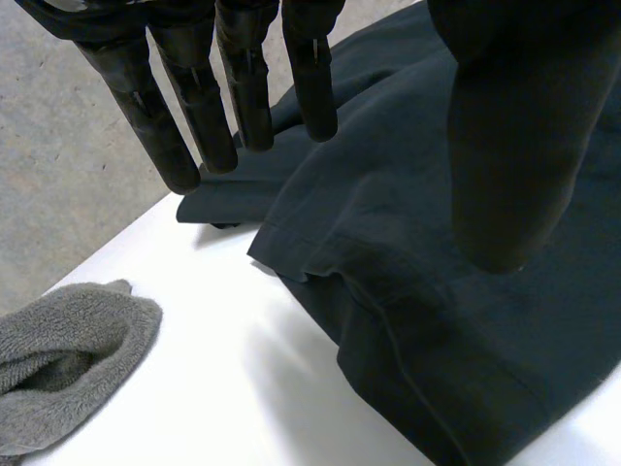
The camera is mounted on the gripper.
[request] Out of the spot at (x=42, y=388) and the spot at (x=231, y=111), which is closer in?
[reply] The spot at (x=42, y=388).
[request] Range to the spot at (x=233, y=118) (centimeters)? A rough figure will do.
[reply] Roughly 72 cm from the viewpoint.
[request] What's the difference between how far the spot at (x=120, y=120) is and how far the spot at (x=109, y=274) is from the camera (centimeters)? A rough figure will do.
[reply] The spot at (x=120, y=120) sits 10 cm further back.
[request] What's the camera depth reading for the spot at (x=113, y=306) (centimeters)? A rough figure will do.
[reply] Close to 32 cm.
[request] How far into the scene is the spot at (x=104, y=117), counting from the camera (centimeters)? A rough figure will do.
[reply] Estimated at 61 cm.
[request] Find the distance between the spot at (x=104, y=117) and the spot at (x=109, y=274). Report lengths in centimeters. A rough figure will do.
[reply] It comes to 26 cm.
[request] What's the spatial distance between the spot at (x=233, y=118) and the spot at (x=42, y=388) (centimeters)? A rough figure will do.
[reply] Roughly 55 cm in a straight line.
